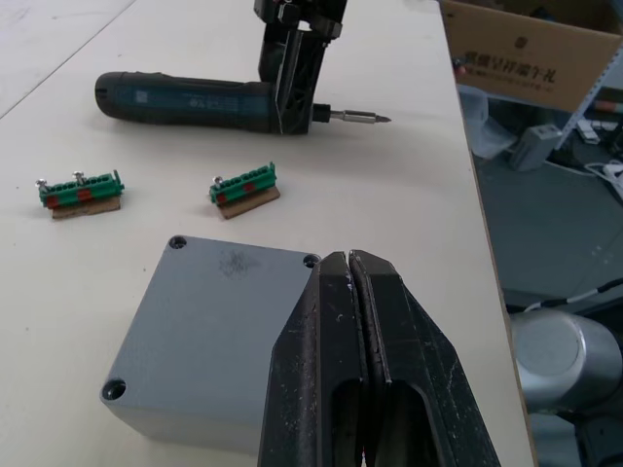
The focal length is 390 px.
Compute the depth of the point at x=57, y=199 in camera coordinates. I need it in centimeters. Depth: 24.2 cm.
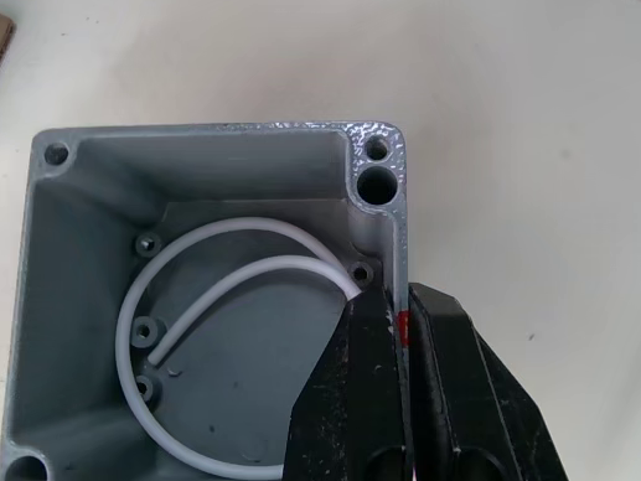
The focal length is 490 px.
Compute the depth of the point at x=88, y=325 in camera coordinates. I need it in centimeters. Depth: 10.7 cm.
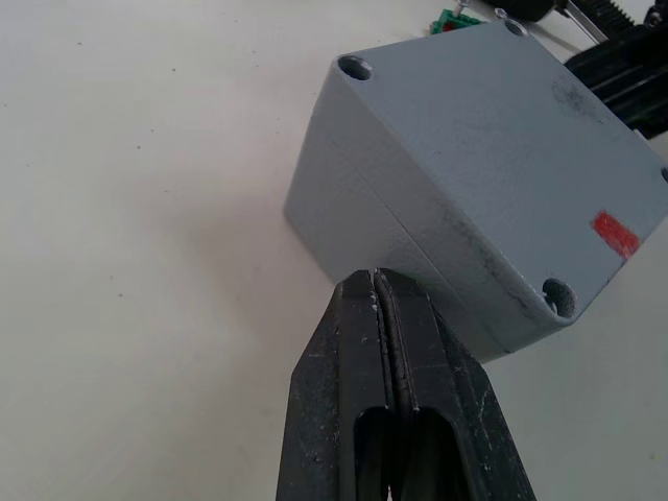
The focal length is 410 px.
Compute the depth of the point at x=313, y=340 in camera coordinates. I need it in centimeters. Depth: 7.2 cm.
